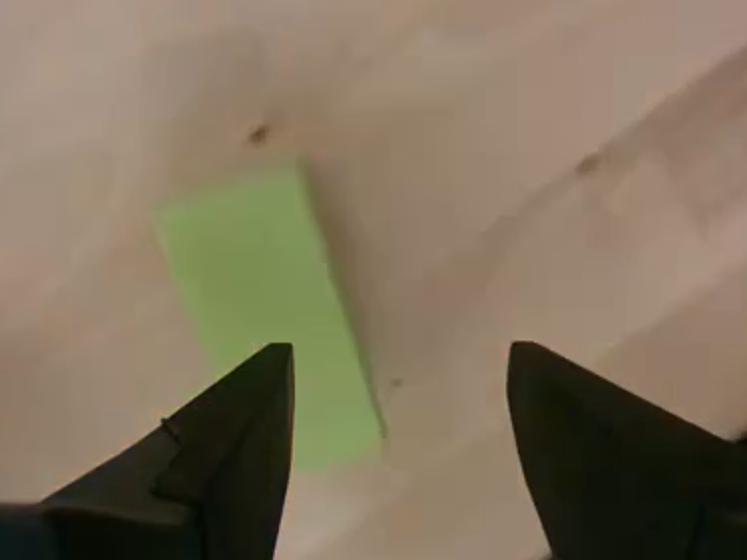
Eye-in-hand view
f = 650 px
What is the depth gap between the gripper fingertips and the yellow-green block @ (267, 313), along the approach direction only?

about 1.3 inches

